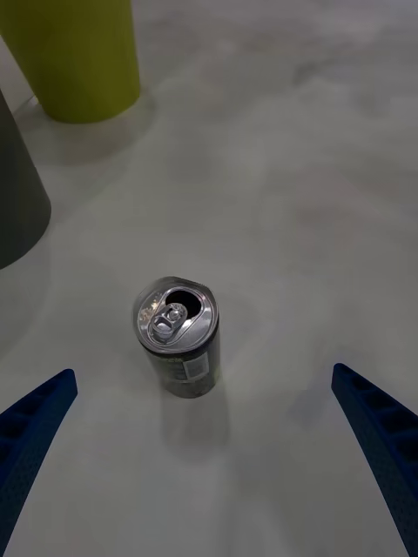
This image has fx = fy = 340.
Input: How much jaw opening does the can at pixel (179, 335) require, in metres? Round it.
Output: About 0.05 metres across.
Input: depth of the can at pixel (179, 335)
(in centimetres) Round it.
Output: Depth: 20 centimetres.
